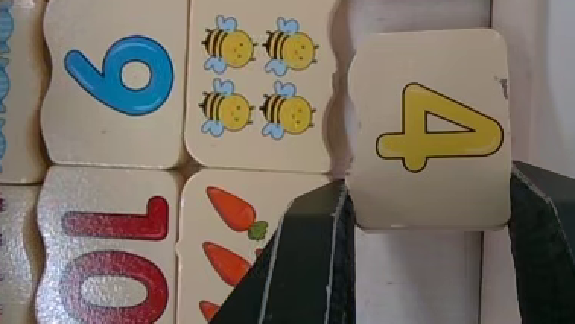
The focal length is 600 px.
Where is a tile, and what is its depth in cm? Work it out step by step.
Position in the image: (114, 31)
Endpoints: (53, 70), (184, 75)
Apparent size = sqrt((184 - 53)**2 + (75 - 70)**2) = 131 px
Actual size ~ 2.5 cm
Distance = focal length * actual size / apparent size = 600 * 2.5 / 131 = 11.5 cm
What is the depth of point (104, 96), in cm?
11.1
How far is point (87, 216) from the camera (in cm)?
11.2
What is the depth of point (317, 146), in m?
0.108
